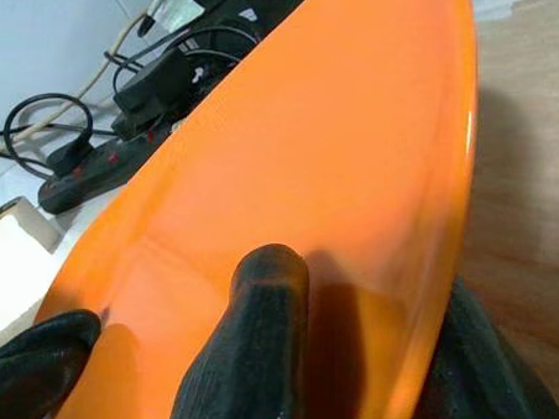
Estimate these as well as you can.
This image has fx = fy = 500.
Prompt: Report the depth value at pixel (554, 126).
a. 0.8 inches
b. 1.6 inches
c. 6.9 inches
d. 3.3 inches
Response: c. 6.9 inches

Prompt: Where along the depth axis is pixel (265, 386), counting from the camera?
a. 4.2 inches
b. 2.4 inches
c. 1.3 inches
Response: b. 2.4 inches

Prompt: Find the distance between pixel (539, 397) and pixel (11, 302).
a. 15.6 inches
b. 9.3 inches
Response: a. 15.6 inches

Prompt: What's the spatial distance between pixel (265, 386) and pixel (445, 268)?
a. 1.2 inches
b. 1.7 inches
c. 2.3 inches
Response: a. 1.2 inches

